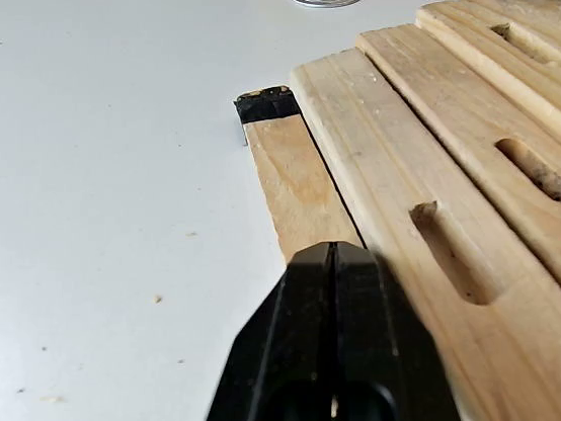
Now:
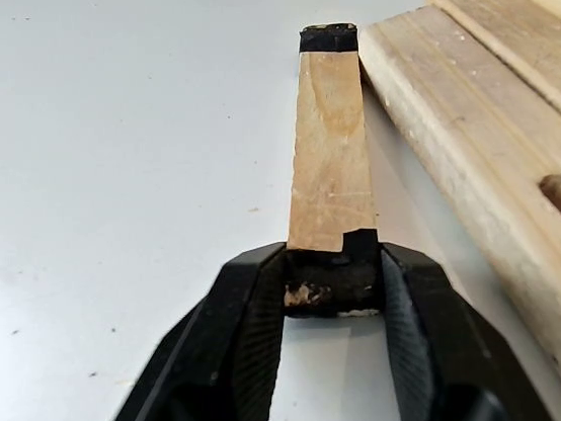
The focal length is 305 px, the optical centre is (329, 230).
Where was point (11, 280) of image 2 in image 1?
out of view
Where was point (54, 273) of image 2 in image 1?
out of view
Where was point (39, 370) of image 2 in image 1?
out of view
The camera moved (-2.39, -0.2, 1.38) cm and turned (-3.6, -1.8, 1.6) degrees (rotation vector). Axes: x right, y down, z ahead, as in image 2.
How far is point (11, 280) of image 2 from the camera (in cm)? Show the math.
In image 1: out of view, so can't triangulate
Estimated depth ≈ 9.8 cm
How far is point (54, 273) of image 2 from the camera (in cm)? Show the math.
In image 1: out of view, so can't triangulate
Estimated depth ≈ 9.8 cm
